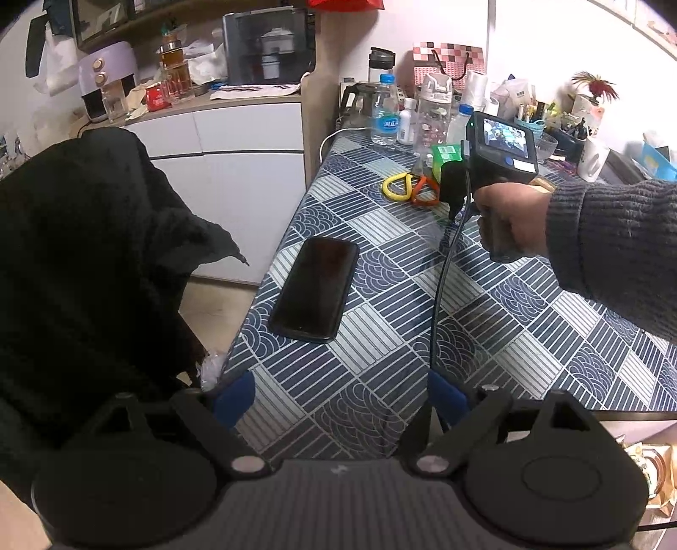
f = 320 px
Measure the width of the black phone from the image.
I'd put it at 0.082 meters.
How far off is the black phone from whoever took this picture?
Estimated at 0.375 meters.
